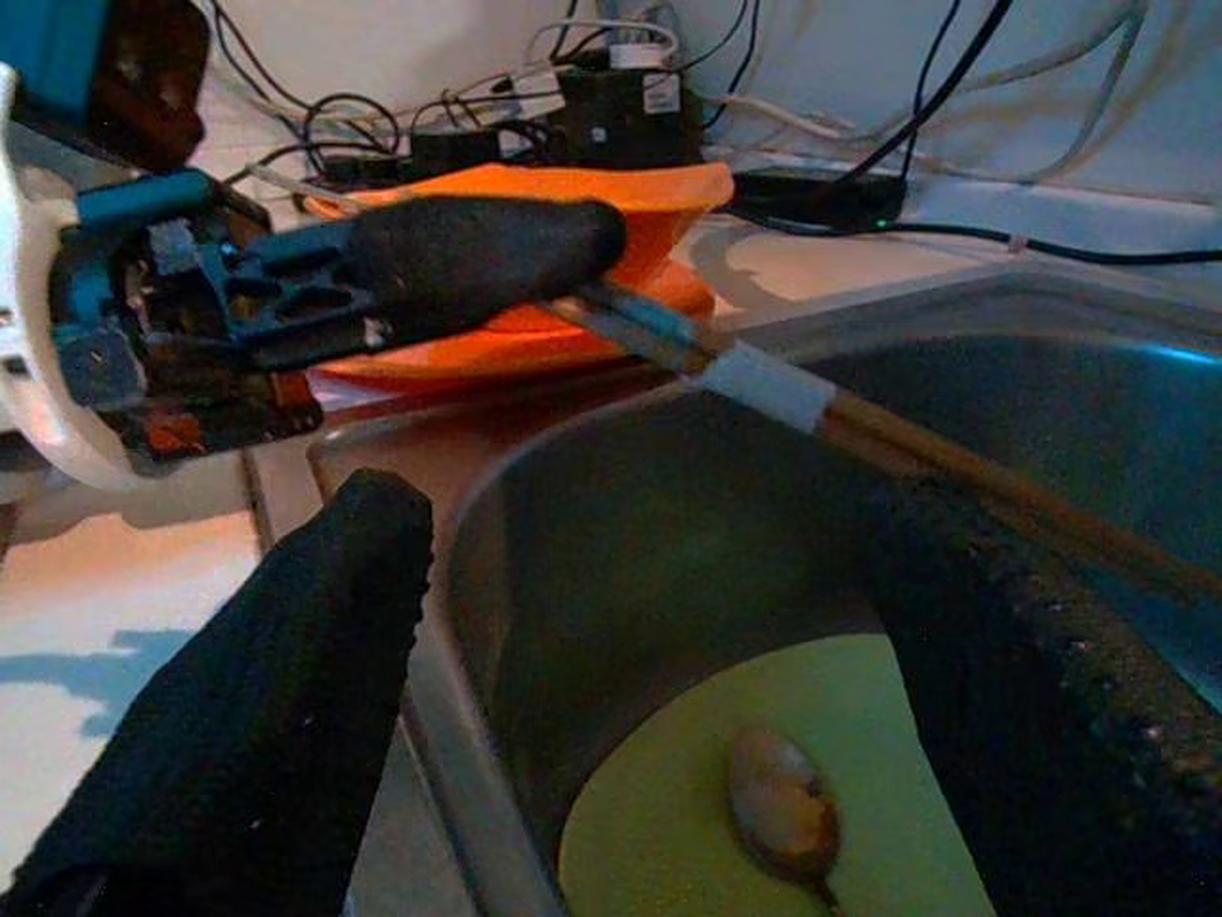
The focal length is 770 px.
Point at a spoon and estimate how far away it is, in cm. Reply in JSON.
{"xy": [787, 820], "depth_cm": 29.8}
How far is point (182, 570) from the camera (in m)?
0.217
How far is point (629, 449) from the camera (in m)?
0.309
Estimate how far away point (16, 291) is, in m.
0.146
